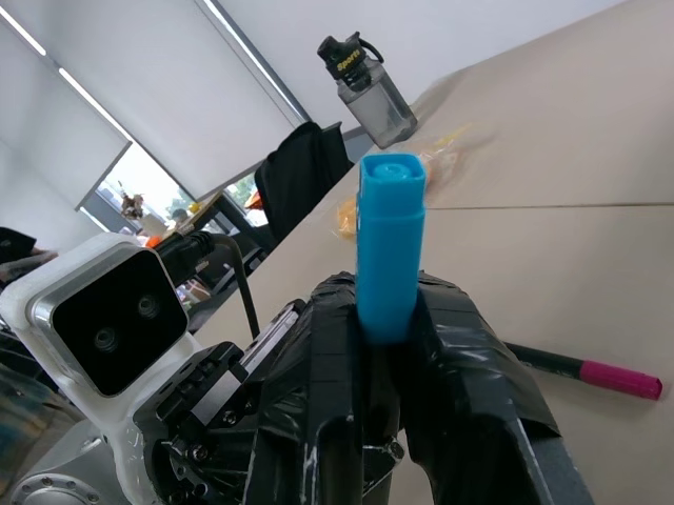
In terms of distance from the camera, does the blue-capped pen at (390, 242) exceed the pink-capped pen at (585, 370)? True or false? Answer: false
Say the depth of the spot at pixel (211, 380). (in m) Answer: 0.138 metres
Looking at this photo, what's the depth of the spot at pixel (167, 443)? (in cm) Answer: 12.8 centimetres
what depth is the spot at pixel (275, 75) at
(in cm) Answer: 139.4 centimetres
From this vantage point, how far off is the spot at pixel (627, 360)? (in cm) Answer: 20.3 centimetres
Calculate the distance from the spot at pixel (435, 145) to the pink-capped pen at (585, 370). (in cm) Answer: 33.1 centimetres
